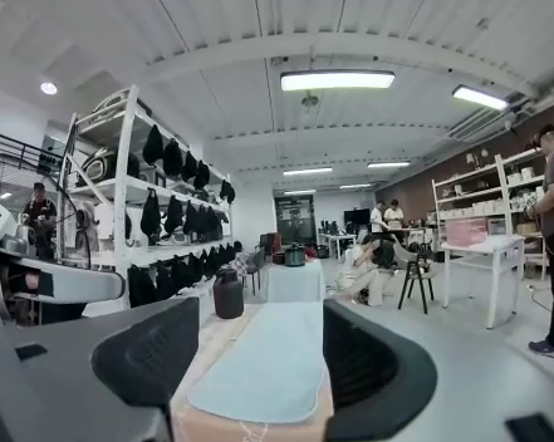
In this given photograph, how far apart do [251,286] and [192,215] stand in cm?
269.5

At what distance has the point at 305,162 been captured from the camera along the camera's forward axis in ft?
15.63

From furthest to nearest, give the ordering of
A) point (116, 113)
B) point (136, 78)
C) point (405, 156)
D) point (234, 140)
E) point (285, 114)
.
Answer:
point (405, 156) > point (234, 140) > point (285, 114) > point (136, 78) > point (116, 113)

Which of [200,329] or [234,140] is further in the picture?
[234,140]

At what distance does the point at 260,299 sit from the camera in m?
2.93

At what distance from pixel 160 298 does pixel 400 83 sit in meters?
3.46

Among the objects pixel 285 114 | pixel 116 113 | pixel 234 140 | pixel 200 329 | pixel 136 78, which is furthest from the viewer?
pixel 234 140

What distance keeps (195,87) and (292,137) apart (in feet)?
6.46

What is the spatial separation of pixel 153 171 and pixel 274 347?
4.329 feet

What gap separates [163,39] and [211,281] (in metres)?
2.41

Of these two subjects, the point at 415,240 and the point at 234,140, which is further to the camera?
the point at 415,240

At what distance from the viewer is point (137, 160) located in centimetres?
103.0

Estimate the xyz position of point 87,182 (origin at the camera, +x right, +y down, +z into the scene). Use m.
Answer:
(-1.055, -0.198, 0.741)

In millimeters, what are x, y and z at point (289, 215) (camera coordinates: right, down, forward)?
(369, -163, 5496)

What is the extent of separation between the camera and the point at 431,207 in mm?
4338

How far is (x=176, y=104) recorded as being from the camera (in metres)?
2.05

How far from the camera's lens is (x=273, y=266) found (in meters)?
2.41

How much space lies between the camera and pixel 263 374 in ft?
1.43

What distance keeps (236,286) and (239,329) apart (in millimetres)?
187

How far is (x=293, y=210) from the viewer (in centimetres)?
548.9

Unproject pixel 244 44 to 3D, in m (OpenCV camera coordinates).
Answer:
(-0.267, -1.648, 1.324)

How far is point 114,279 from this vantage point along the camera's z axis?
0.456ft
